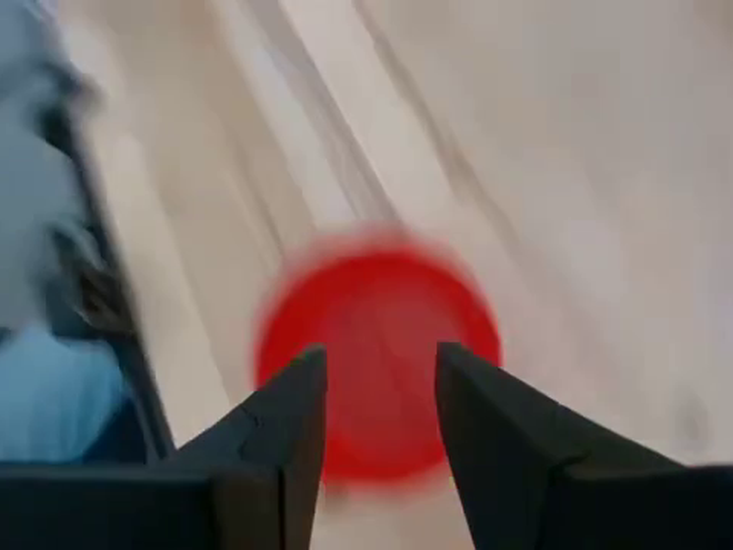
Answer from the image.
How far from the camera would you say pixel x=666, y=440 is? I need it in m. 0.234 m
Which is the more faraway one, pixel x=284, y=347 or pixel x=106, y=223? Pixel x=106, y=223
From the camera, how far is pixel x=75, y=66? I need it in m. 0.389 m
Could you check if pixel x=232, y=393 is closer to the camera than 0.16 m? Yes or no? No
i need the depth for pixel x=506, y=63
I need it in m. 0.295 m
Not the pixel distance, the real one: how far is pixel x=232, y=393 from pixel x=387, y=202? I need it in m. 0.146 m
